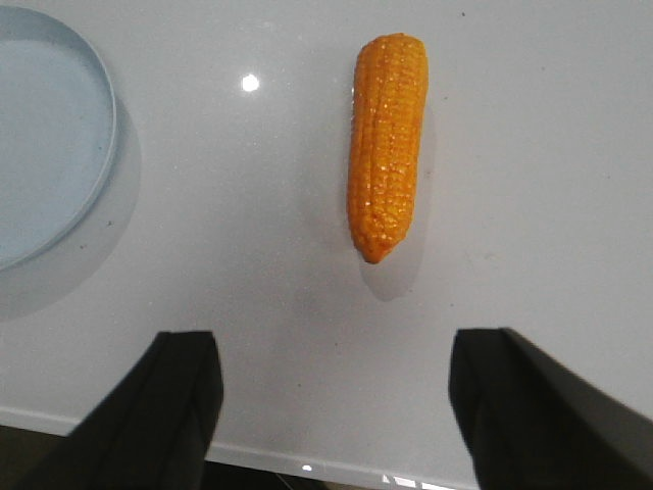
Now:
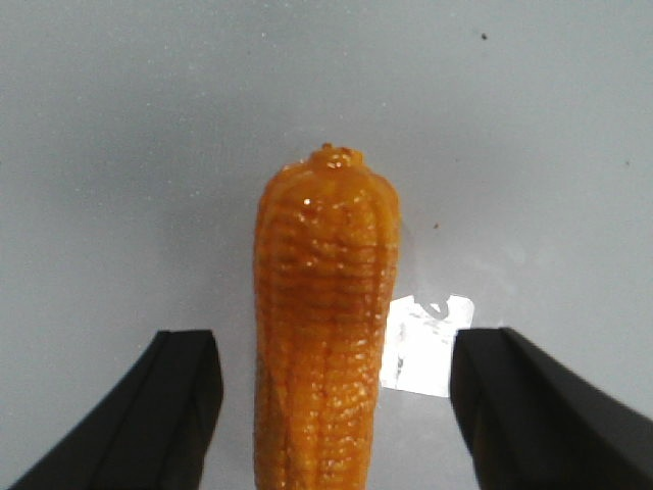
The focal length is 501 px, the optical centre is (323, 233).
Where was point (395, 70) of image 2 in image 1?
[419, 28]
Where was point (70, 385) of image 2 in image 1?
[234, 182]
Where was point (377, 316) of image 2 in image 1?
[418, 87]
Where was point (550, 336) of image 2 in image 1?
[512, 154]
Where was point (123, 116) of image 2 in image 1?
[283, 47]
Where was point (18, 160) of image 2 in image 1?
[226, 66]
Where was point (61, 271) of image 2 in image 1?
[239, 119]
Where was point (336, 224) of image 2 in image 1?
[398, 46]
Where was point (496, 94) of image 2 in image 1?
[469, 38]
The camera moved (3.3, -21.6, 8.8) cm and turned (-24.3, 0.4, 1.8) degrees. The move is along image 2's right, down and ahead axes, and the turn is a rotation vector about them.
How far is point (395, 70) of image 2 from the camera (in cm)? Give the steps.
In image 1: (419, 28)
Lens distortion: small
With the camera's turn undone = (419, 28) rotated by (24.3, -0.4, -1.8) degrees = (435, -300)
Parallax in y = -300 - 70 = -370 px
Pixels from centre = -300 - 233 = -533 px
Depth = (focal length × move down - pixels from centre × move ahead) / parallax = (501 × (-21.6) - (-533) × 8.8) / (-370) = (-10821.6 - (-4690.4)) / (-370) = -6131.2 / (-370) = 16.6 cm
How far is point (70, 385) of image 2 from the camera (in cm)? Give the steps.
In image 1: (234, 182)
Lens distortion: small
With the camera's turn undone = (234, 182) rotated by (24.3, -0.4, -1.8) degrees = (211, -54)
Parallax in y = -54 - 385 = -439 px
Pixels from centre = -54 - 233 = -287 px
Depth = (focal length × move down - pixels from centre × move ahead) / parallax = (501 × (-21.6) - (-287) × 8.8) / (-439) = (-10821.6 - (-2525.6)) / (-439) = -8296 / (-439) = 18.9 cm
